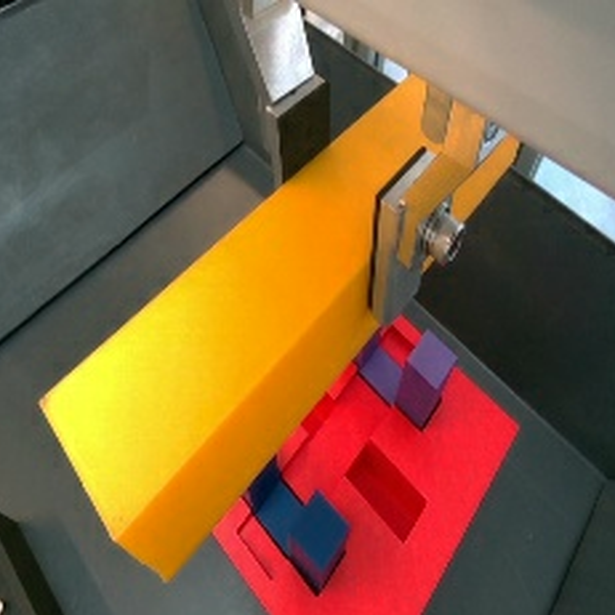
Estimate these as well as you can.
[request] What's the grasp width for the purple block at 429,363?
[reply] 3.4 cm or so.
[request] Which one is deeper in the image, the purple block at 429,363 or the long yellow-orange rectangular bar at 174,416?
[reply] The purple block lies farther out.
[request] What's the depth to the blue block at 320,536?
[reply] Around 27.6 cm.
